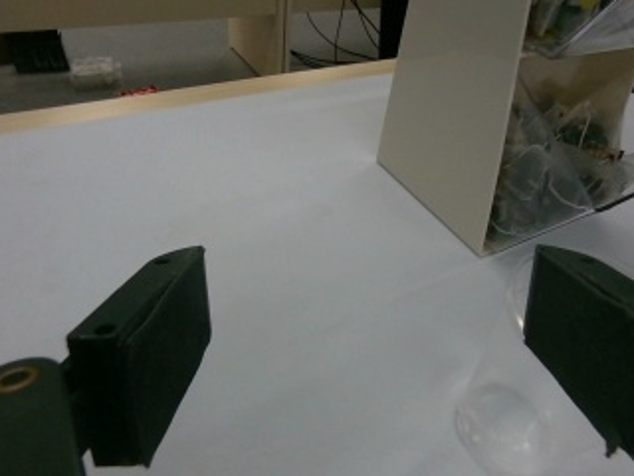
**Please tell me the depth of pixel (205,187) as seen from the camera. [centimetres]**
32.4 centimetres

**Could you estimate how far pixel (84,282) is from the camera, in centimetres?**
25.4 centimetres

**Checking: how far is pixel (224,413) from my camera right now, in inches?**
8.1 inches

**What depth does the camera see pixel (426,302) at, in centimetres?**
26.3 centimetres

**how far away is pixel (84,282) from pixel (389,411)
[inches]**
7.3 inches

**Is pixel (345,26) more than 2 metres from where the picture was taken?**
yes

